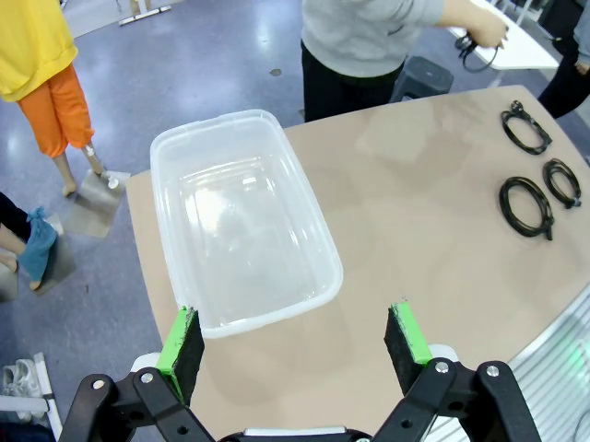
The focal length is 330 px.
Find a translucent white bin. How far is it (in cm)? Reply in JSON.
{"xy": [253, 260], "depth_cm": 52.7}
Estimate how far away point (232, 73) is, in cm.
203.2
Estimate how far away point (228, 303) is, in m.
0.49
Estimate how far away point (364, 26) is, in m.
0.62
